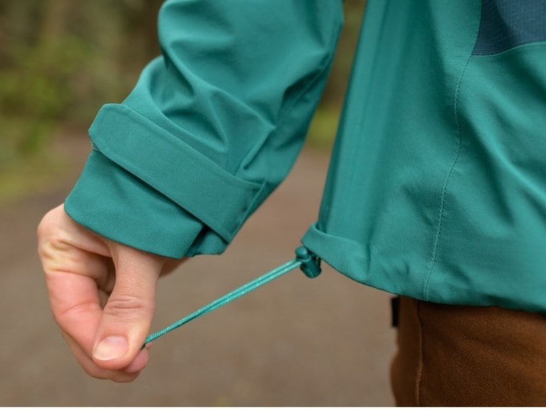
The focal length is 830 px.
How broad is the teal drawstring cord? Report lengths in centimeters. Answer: ~0.4cm.
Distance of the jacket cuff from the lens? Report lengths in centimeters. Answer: ~42.7cm.
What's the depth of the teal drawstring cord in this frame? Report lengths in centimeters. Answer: ~45.7cm.
